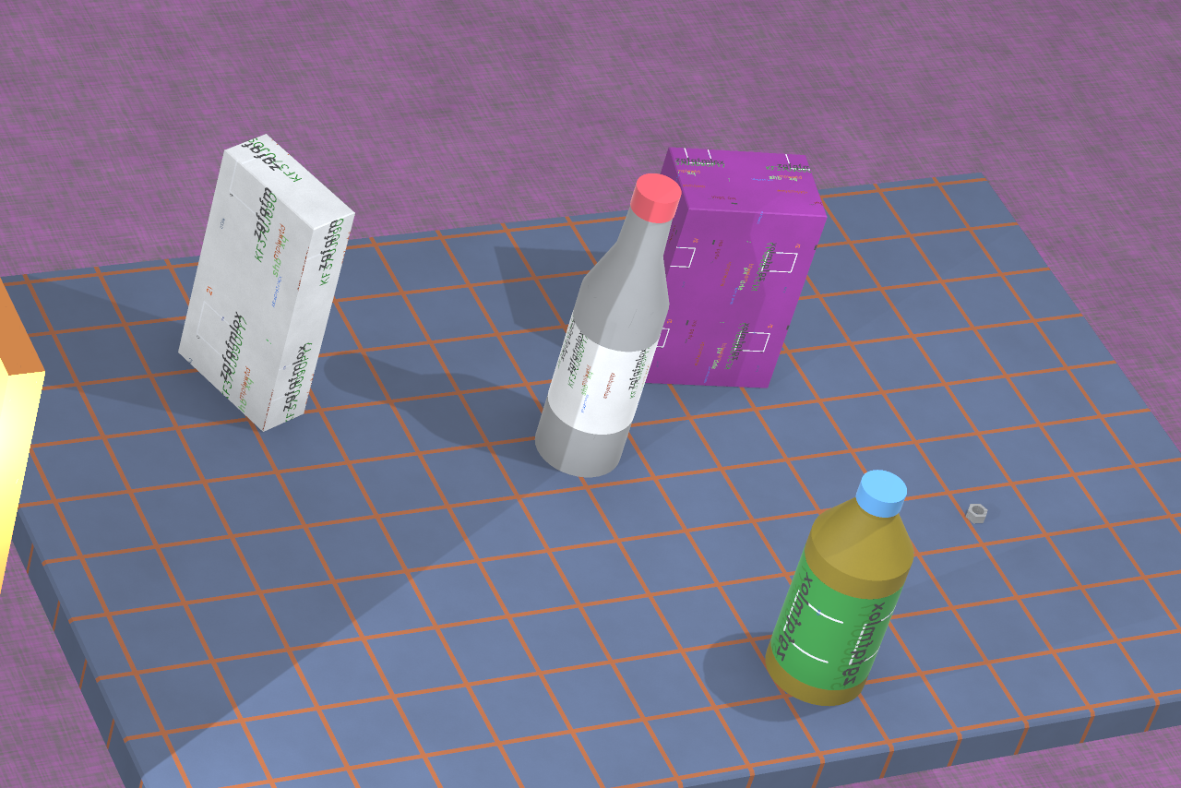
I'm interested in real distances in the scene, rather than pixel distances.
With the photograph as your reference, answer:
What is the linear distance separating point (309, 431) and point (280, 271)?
0.136 m

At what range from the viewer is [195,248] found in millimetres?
4008

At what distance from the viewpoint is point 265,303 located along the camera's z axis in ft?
9.411

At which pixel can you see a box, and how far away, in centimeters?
(265, 281), 286.1 centimeters

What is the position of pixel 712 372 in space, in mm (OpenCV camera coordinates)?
(85, -15, 3054)

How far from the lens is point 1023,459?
3.084 metres

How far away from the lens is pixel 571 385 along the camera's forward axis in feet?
9.571

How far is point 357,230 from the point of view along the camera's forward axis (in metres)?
4.082

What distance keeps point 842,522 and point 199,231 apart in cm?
137.3

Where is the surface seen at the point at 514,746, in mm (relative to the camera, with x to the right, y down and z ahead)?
(-48, 222, 2756)

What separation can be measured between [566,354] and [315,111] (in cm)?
133.4

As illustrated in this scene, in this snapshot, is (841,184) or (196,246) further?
(841,184)

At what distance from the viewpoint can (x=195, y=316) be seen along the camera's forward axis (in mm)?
2930

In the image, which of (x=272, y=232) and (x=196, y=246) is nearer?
(x=272, y=232)

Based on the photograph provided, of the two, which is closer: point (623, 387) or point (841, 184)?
point (623, 387)

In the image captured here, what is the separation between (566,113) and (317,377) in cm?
135.3

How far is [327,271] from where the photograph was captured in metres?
2.848

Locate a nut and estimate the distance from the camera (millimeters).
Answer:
(978,510), 3026 millimeters

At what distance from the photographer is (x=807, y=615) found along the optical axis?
9.217ft
